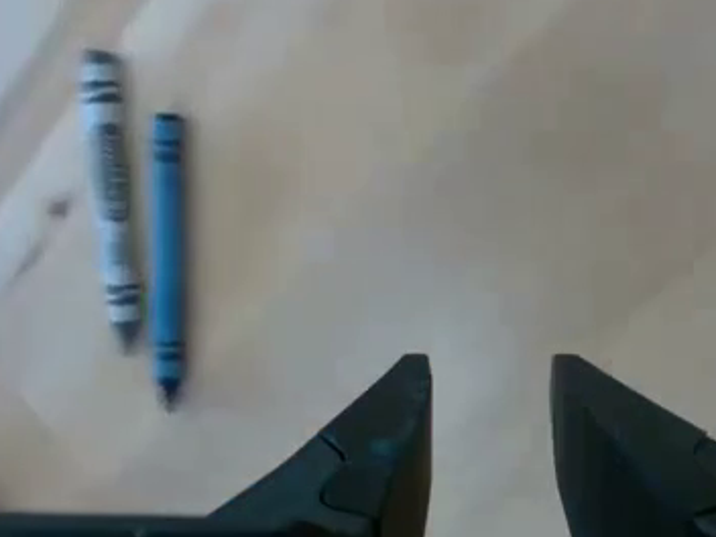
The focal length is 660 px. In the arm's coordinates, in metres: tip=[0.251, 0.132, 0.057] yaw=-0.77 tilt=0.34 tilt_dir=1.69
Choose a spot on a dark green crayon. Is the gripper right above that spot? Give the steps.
Dark green crayon: at (165, 255)
Spot straight below the gripper: (545, 311)
Offset right in the picture ≈ -0.113 m
Offset up in the picture ≈ 0.013 m
Picture right, in the arm's axes = (cos(yaw), sin(yaw)) = (cos(-0.77), sin(-0.77)) = (0.718, -0.696)
Picture up, in the arm's axes = (-sin(yaw), cos(yaw)) = (0.696, 0.718)
Move = offset right * picture right + offset up * picture up = -0.113 * (0.718, -0.696) + 0.013 * (0.696, 0.718) = (-0.072, 0.088) m
New position = tip + move = (0.251, 0.132) + (-0.072, 0.088) = (0.179, 0.220) m
Length of the move = sqrt((-0.072)^2 + 0.088^2) = 0.114 m
Lined up (within 0.02 m)? 0.114 >= 0.02, so no
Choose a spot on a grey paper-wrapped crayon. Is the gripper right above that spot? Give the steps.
Grey paper-wrapped crayon: at (110, 192)
Spot straight below the gripper: (545, 311)
Offset right in the picture ≈ -0.129 m
Offset up in the picture ≈ 0.032 m
Picture right, in the arm's axes = (cos(yaw), sin(yaw)) = (cos(-0.77), sin(-0.77)) = (0.718, -0.696)
Picture up, in the arm's axes = (-sin(yaw), cos(yaw)) = (0.696, 0.718)
Move = offset right * picture right + offset up * picture up = -0.129 * (0.718, -0.696) + 0.032 * (0.696, 0.718) = (-0.070, 0.113) m
New position = tip + move = (0.251, 0.132) + (-0.070, 0.113) = (0.181, 0.245) m
Length of the move = sqrt((-0.070)^2 + 0.113^2) = 0.133 m
Lined up (within 0.02 m)? 0.133 >= 0.02, so no
